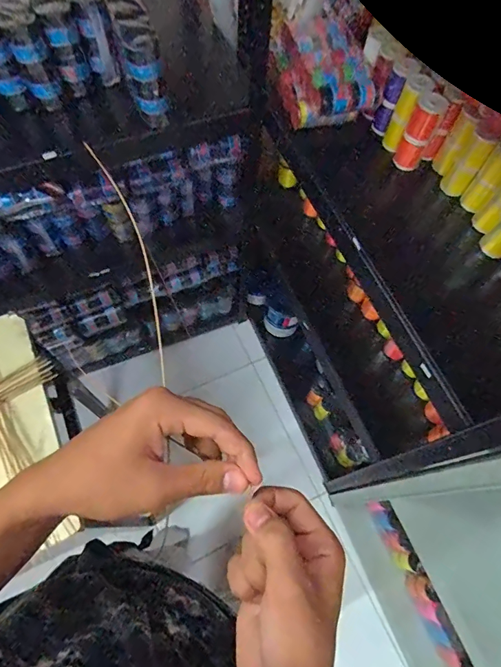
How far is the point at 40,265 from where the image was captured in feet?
3.185

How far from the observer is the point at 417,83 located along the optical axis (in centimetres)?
60.5

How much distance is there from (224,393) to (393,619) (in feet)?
2.833

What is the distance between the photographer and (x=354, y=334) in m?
1.025

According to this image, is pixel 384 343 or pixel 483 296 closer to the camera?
pixel 483 296

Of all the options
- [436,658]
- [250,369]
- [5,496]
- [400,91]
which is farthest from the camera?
[250,369]

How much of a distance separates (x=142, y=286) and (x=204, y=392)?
52.4 centimetres

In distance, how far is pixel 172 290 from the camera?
1.216 m

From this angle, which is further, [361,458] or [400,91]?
[361,458]

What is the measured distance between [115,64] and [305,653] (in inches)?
33.99

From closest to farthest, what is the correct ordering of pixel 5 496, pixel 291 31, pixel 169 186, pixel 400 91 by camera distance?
pixel 5 496
pixel 400 91
pixel 291 31
pixel 169 186

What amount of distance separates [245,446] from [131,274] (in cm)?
92.0

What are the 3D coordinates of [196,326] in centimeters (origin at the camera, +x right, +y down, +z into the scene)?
(-19.5, -2.4, 146.3)

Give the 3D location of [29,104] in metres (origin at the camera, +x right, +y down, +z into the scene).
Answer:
(-0.376, -0.391, 0.692)

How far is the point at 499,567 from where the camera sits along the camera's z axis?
818mm

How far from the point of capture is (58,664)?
0.259m

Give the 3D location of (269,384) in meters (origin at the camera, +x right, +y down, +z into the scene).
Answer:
(0.070, 0.189, 1.491)

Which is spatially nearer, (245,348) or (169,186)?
(169,186)

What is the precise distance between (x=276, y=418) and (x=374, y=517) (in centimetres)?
45.3

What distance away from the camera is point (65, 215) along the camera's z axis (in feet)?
2.899

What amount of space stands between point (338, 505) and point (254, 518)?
1.130 meters

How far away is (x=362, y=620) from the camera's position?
120.7 cm

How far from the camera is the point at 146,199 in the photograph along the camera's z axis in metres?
0.921
